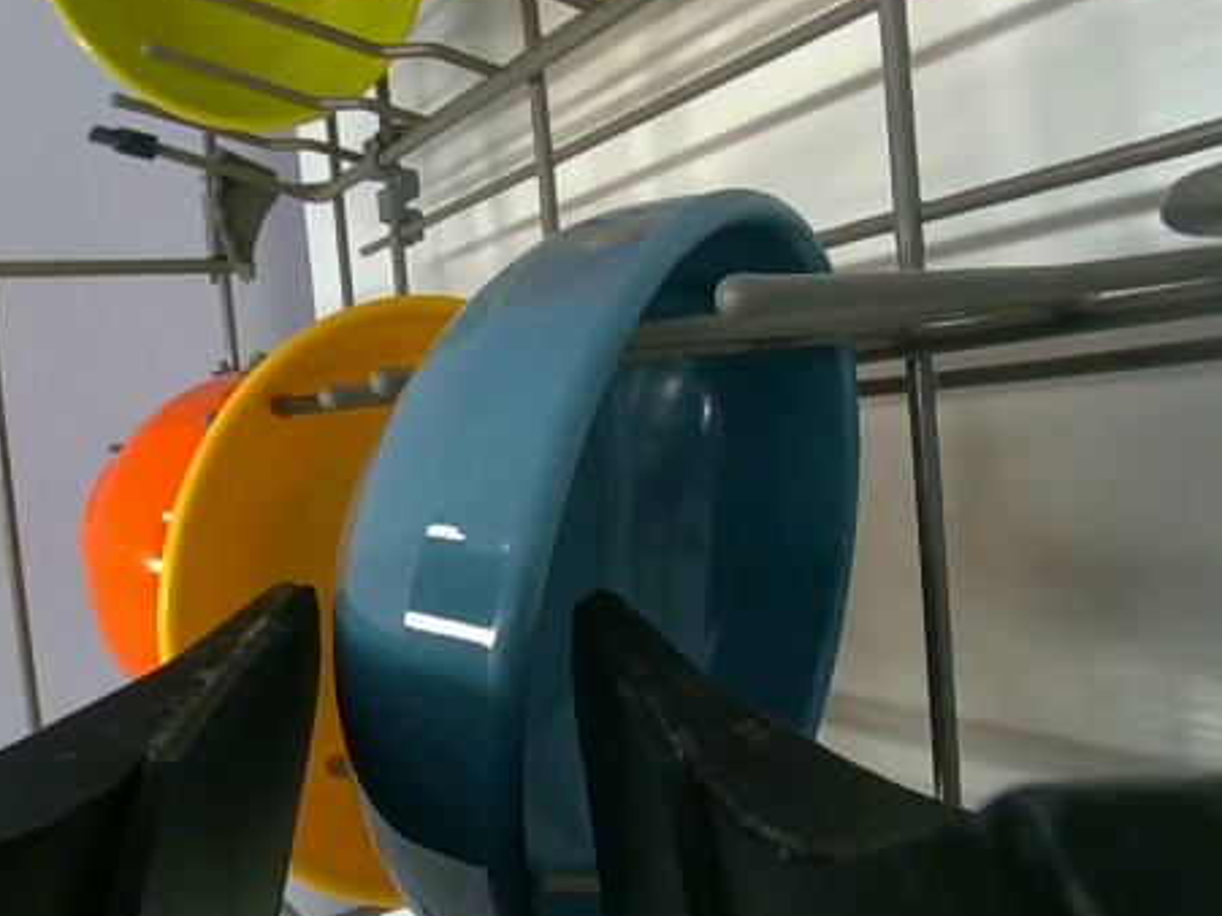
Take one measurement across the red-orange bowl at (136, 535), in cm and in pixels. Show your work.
Actual size ≈ 7.0 cm
Edge pixels: (103, 643), (179, 394)
Size in pixels = √((179 − 103)² + (643 − 394)²) = 260 px
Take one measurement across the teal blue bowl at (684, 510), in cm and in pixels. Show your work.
Actual size ≈ 10.5 cm
Edge pixels: (398, 886), (816, 239)
Size in pixels = √((816 − 398)² + (886 − 239)²) = 770 px
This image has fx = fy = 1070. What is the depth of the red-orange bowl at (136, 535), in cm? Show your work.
Depth = focal length × actual size ÷ size in pixels = 1070 × 7.0 ÷ 260 = 28.8 cm
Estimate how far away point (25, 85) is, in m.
0.480
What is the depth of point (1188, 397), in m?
0.169
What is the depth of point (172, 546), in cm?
18.6
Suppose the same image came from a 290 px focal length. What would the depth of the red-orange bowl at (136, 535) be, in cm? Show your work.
Depth = focal length × actual size ÷ size in pixels = 290 × 7.0 ÷ 260 = 7.8 cm
